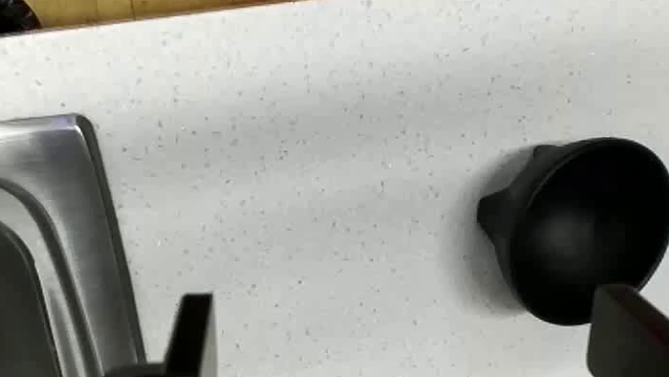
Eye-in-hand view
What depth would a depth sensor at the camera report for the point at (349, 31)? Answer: 416 mm
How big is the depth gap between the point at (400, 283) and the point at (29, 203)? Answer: 107 mm
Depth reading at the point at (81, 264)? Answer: 387 mm
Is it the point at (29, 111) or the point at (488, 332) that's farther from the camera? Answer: The point at (488, 332)
